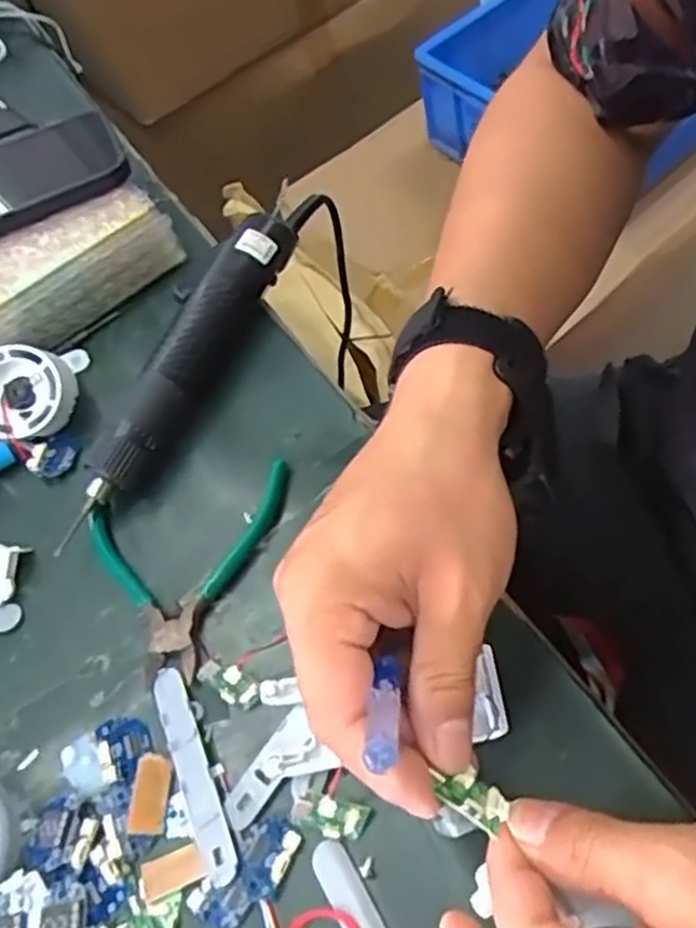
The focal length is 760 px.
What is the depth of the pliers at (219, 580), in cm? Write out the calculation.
Edge pixels: (274, 461), (169, 657)
Actual span across the view ~ 11.5 cm
Apparent span = sqrt((274 - 169)**2 + (657 - 461)**2) = 222 px
Distance from the camera = focal length * actual span / apparent span = 760 * 11.5 / 222 = 39.4 cm
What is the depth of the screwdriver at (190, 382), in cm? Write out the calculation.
Edge pixels: (270, 214), (57, 554)
Actual span across the view ~ 24.0 cm
Apparent span = sqrt((270 - 57)**2 + (554 - 214)**2) = 401 px
Distance from the camera = focal length * actual span / apparent span = 760 * 24.0 / 401 = 45.5 cm
